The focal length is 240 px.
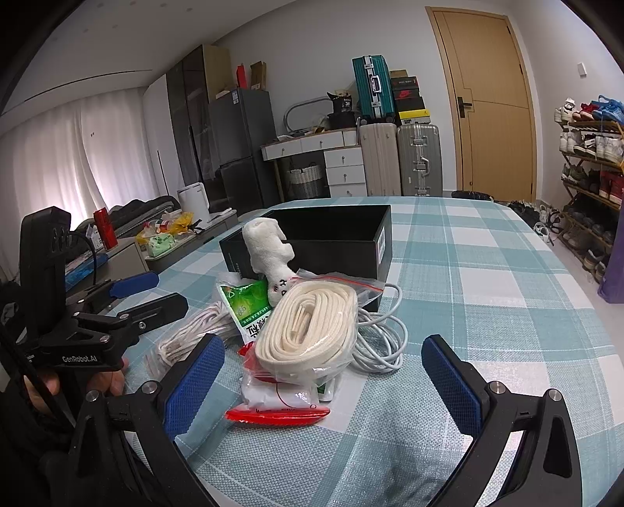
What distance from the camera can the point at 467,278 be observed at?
0.244m

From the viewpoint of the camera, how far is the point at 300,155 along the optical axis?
229.7cm

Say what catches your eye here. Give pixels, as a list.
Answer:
- bagged cream lace coil (312, 332)

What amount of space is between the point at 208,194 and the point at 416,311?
308.9cm

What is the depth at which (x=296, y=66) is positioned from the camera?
1.838 metres

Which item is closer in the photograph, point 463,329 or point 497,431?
point 497,431

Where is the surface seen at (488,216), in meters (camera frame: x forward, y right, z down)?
(0.408, 0.347, -0.113)

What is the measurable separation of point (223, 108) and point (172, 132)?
102.9cm

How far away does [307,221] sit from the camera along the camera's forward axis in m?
0.330

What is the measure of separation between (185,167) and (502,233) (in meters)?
3.295

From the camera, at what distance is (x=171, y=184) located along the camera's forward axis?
2762mm

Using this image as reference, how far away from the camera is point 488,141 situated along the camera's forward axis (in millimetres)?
1650

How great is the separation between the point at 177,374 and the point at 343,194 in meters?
2.123

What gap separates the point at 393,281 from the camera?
0.873 feet

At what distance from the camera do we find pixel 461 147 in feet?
5.920

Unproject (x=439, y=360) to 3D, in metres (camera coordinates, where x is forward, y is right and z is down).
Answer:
(0.088, 0.049, 0.038)

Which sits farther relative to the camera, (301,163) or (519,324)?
(301,163)

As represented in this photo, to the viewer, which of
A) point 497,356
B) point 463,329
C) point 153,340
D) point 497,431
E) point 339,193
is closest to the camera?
point 497,431
